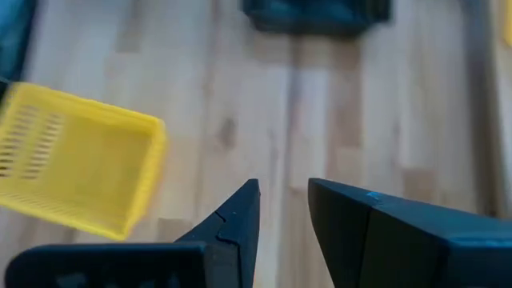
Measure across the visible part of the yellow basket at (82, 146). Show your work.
Actual size ≈ 11.4 cm
Opposite edges: (58, 222), (91, 100)
Size in the image = √((91 − 58)² + (222 − 100)²) = 126 px
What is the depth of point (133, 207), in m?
0.236
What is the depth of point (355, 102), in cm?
29.7
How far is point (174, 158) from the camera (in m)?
0.292
